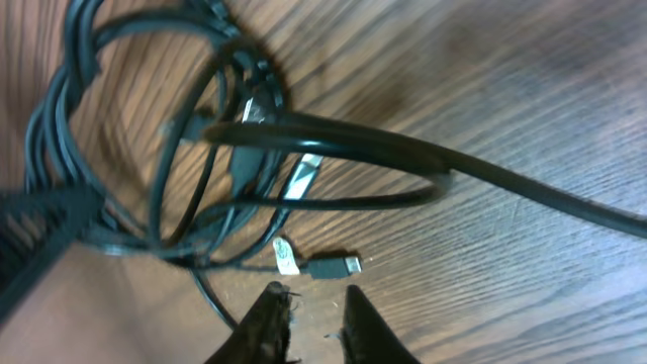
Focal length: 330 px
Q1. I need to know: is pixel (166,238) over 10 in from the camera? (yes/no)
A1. no

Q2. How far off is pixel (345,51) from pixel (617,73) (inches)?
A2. 3.3

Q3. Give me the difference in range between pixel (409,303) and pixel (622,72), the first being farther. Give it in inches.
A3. 2.7

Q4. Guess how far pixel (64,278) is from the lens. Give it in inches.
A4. 11.8

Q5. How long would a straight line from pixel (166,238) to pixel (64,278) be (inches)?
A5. 6.7

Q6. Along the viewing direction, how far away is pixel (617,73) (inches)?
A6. 3.8

